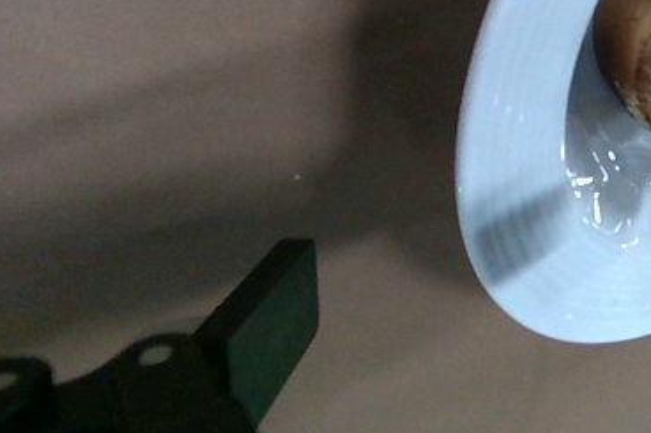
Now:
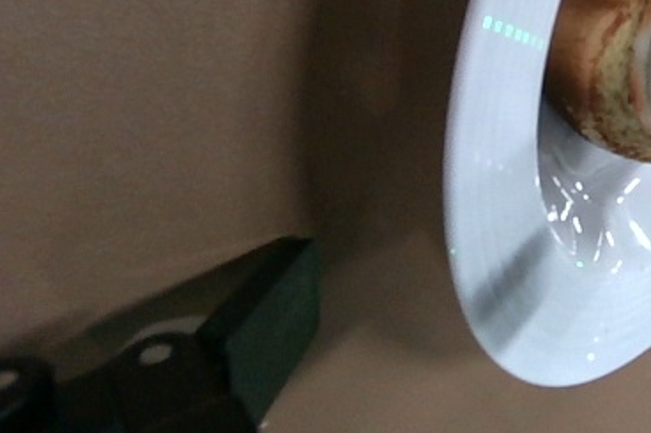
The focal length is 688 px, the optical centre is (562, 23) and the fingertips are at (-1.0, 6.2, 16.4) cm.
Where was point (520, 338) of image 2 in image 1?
[519, 284]
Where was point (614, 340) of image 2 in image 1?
[624, 313]
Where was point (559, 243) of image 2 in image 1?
[578, 206]
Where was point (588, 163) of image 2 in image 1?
[630, 140]
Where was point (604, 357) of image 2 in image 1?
[610, 326]
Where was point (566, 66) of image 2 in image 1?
[619, 42]
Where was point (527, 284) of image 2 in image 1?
[535, 236]
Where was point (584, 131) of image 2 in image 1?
[629, 108]
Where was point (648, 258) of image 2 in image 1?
out of view
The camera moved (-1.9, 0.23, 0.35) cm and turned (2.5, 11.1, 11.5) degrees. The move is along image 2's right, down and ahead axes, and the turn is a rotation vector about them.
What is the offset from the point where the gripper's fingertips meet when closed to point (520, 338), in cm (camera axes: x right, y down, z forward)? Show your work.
In image 1: (519, 284)
Lens distortion: small
Corrected for the turn = (519, 284) rotated by (-2.5, -11.1, -11.5) degrees = (440, 343)
Parallax in x = 440 − 520 = -80 px
Pixels from centre = 440 − 562 = -122 px
Depth = (focal length × move right − pixels from centre × move ahead) / parallax = (688 × (-1.9) − (-122) × 0.35) / (-80) = (-1307.2 − (-42.7)) / (-80) = -1264.5 / (-80) = 15.8 cm
Right of the camera = (x − centre x) × depth / focal length = (520 − 562) × 15.8 / 688 = -1.0 cm
Down from the camera = (y − centre y) × depth / focal length = (338 − 23) × 15.8 / 688 = 7.2 cm
From the fingertips = (right, down, depth) − fingertips = (-1.0, 7.2, 15.8) − (-1.0, 6.2, 16.4) = (0.0, 1.0, -0.6) cm
Between the fingers? maybe
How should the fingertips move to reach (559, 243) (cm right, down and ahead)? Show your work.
In image 1: (578, 206)
Lens distortion: small
Corrected for the turn = (578, 206) rotated by (-2.5, -11.1, -11.5) degrees = (484, 247)
Parallax in x = 484 − 559 = -75 px
Pixels from centre = 484 − 562 = -78 px
Depth = (focal length × move right − pixels from centre × move ahead) / parallax = (688 × (-1.9) − (-78) × 0.35) / (-75) = (-1307.2 − (-27.3)) / (-75) = -1279.9 / (-75) = 17.1 cm
Right of the camera = (x − centre x) × depth / focal length = (559 − 562) × 17.1 / 688 = -0.1 cm
Down from the camera = (y − centre y) × depth / focal length = (243 − 23) × 17.1 / 688 = 5.5 cm
From the fingertips = (right, down, depth) − fingertips = (-0.1, 5.5, 17.1) − (-1.0, 6.2, 16.4) = (0.9, -0.7, 0.7) cm
Between the fingers? maybe
